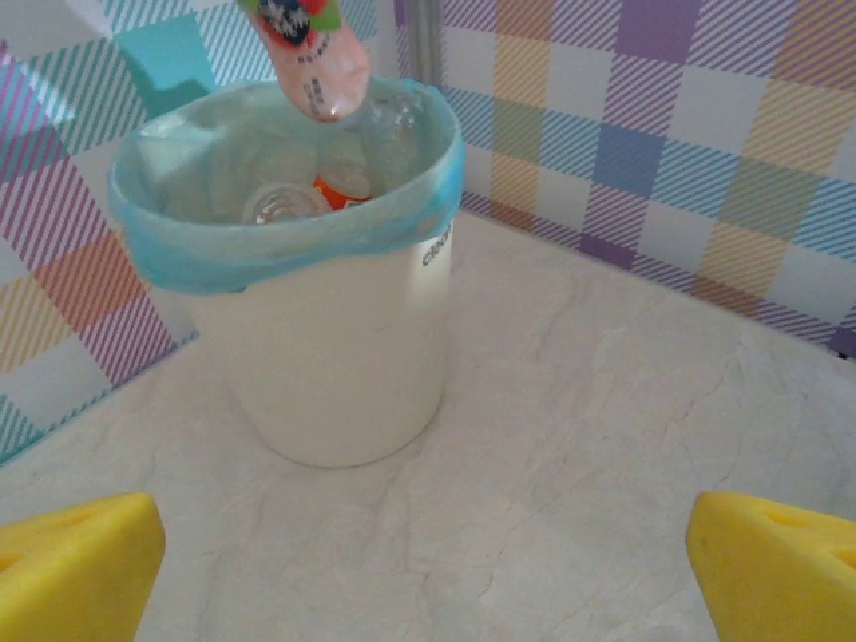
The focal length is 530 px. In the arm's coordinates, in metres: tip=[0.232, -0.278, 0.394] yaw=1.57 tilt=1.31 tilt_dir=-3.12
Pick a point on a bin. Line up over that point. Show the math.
Bin: at (335, 361)
Going straight down, the gripper lands: below the image
Offset right in the image ≈ -0.078 m
Offset up in the image ≈ 0.237 m
Image right, in the arm's axes = (cos(yaw), sin(yaw)) = (cos(1.57), sin(1.57)) = (0.001, 1.000)
Image up, in the arm's axes = (-sin(yaw), cos(yaw)) = (-1.000, 0.001)
Move = offset right × image right + offset up × image up = -0.078 × (0.001, 1.000) + 0.237 × (-1.000, 0.001) = (-0.237, -0.078) m
Goal = tip + move = (0.232, -0.278) + (-0.237, -0.078) = (-0.005, -0.356) m
Distance to move = √((-0.237)² + (-0.078)²) = 0.250 m
Already lined up (within 0.02 m)? 0.250 ≥ 0.02, so no
